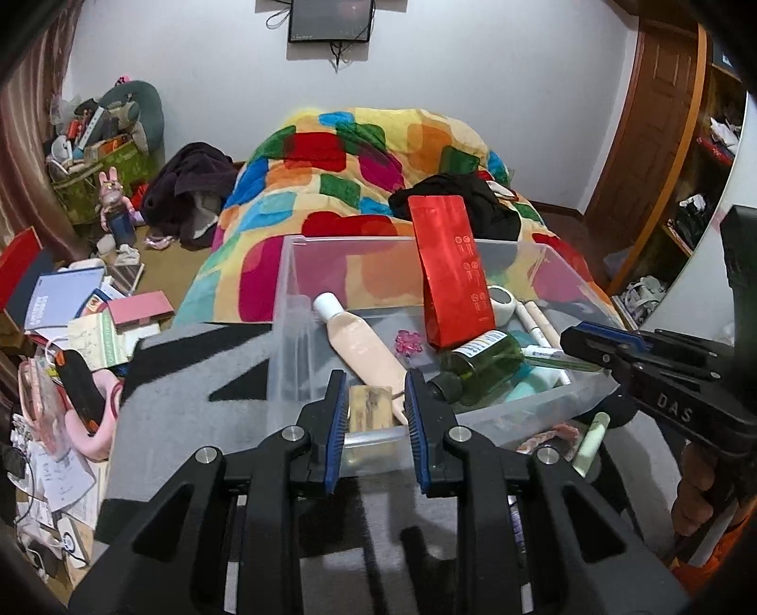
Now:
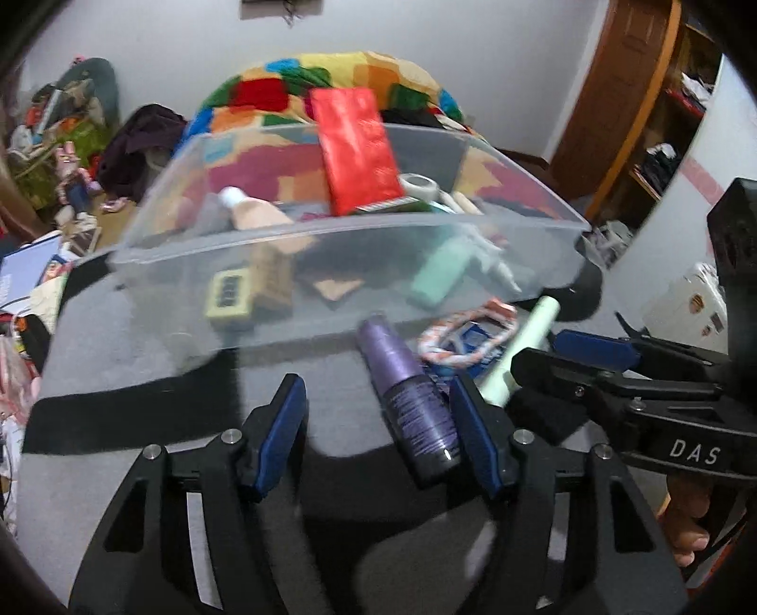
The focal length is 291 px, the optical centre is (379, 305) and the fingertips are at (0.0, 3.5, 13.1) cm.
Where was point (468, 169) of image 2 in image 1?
[538, 277]
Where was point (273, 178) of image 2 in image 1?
[357, 279]
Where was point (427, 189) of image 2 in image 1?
[508, 306]
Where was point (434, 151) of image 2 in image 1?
[512, 262]
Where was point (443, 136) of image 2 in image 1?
[524, 249]
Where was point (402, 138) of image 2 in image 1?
[488, 252]
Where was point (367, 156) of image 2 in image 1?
[464, 280]
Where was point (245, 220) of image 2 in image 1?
[340, 336]
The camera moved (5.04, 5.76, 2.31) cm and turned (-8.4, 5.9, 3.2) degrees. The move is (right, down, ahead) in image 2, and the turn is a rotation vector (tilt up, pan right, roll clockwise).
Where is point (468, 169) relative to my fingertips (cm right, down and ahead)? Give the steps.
Match in image 1: (538, 277)
Lens distortion: too large to triangulate
Depth by eye ≈ 25.9 cm
Right of the camera ≈ 8.9 cm
Down from the camera ≈ -13.6 cm
From the fingertips = (right, down, depth) − fingertips = (8.9, -13.6, 25.9) − (0.0, 3.5, 13.1) = (8.9, -17.1, 12.8) cm
Between the fingers? no
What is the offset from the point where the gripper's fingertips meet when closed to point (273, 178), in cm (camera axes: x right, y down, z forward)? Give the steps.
Match in image 1: (357, 279)
Lens distortion: too large to triangulate
Depth by eye ≈ 21.9 cm
Right of the camera ≈ -9.0 cm
Down from the camera ≈ -10.8 cm
From the fingertips = (right, down, depth) − fingertips = (-9.0, -10.8, 21.9) − (0.0, 3.5, 13.1) = (-9.0, -14.3, 8.8) cm
Between the fingers? no
